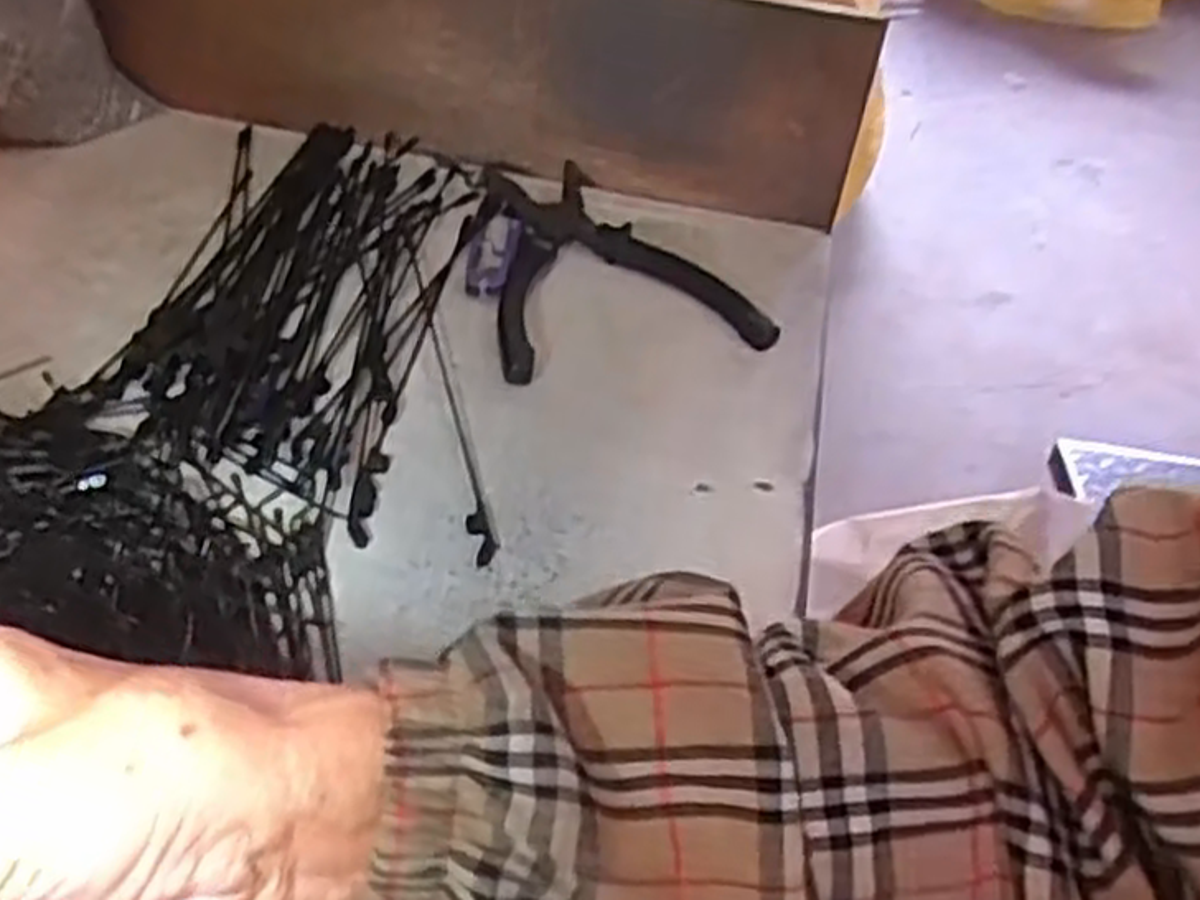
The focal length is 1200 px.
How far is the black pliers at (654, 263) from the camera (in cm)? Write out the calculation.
Opposite edges: (497, 327), (779, 327)
True span across the view ≈ 13.4 cm
Span in pixels = 779 - 497 = 282 px
Distance = focal length * true span / span in pixels = 1200 * 13.4 / 282 = 57.0 cm
